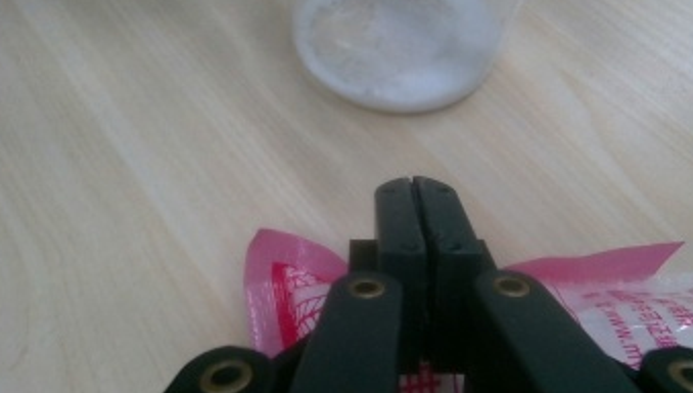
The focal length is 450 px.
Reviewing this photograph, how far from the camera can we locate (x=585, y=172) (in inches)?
5.87

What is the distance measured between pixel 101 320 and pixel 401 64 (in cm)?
11.3

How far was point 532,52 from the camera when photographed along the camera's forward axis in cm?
17.3

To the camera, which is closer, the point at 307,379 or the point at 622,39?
the point at 307,379

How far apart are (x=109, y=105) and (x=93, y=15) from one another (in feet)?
0.145

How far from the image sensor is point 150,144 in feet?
0.476

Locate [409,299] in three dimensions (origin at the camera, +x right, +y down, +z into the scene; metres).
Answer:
(0.011, 0.018, 0.076)

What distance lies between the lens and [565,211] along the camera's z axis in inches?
5.60

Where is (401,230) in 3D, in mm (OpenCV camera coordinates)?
(10, 6, 83)

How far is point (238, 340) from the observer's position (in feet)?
0.371

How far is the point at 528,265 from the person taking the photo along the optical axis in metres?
0.125

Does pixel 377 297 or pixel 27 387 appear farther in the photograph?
pixel 27 387

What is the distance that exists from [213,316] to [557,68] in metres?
0.152

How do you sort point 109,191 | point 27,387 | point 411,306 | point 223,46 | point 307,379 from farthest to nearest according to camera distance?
1. point 223,46
2. point 109,191
3. point 27,387
4. point 411,306
5. point 307,379

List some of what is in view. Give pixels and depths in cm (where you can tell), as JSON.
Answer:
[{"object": "jar", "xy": [397, 31], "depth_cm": 13.3}, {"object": "pink film", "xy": [285, 285]}]

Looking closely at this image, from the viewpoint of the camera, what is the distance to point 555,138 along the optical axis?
155 mm

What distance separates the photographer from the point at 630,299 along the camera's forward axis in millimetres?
102

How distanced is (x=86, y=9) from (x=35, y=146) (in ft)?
0.200
